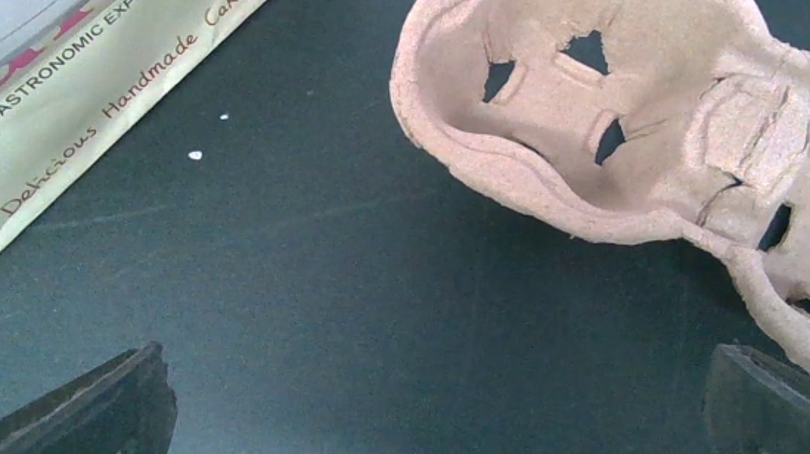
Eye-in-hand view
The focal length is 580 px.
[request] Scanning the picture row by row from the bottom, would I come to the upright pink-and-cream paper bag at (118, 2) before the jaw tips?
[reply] No.
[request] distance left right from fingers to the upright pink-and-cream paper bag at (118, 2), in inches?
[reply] For the upright pink-and-cream paper bag at (118, 2): 3.6 inches left.
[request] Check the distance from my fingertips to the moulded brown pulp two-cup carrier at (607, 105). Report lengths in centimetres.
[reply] Looks like 14.7 centimetres.
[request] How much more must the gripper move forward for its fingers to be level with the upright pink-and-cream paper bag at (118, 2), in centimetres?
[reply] 9.7 centimetres or so.
